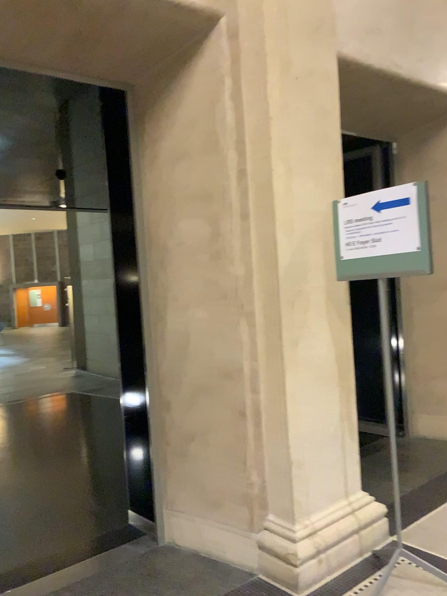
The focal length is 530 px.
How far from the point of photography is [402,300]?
14.9 feet

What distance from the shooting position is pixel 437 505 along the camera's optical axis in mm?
3225

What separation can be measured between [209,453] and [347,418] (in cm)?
76

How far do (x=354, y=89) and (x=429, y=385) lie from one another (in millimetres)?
2492

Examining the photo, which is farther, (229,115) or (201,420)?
(201,420)

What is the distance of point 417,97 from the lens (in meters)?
3.80

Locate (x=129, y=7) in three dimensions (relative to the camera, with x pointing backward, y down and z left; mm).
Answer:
(-2352, -1289, 418)

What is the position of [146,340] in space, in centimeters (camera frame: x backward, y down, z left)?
(-299, 24, 43)

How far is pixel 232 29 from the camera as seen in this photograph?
259 cm

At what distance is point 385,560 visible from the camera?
266cm

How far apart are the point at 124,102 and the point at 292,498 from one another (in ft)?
7.45

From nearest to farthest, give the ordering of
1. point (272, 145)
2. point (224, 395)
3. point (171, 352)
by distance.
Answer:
point (272, 145), point (224, 395), point (171, 352)

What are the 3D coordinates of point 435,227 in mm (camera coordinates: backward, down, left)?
(-4378, -577, -1734)

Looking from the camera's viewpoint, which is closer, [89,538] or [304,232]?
[304,232]

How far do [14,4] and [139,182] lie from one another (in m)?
1.04

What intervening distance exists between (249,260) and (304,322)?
16.3 inches

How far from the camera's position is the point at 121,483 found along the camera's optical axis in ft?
11.8

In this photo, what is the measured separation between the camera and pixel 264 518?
267cm

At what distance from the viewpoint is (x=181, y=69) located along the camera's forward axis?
9.00 ft

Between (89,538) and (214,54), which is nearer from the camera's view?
(214,54)

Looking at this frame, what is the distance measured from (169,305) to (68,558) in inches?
58.0

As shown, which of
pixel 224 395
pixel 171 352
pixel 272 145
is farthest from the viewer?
pixel 171 352

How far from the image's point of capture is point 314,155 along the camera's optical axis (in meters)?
2.71
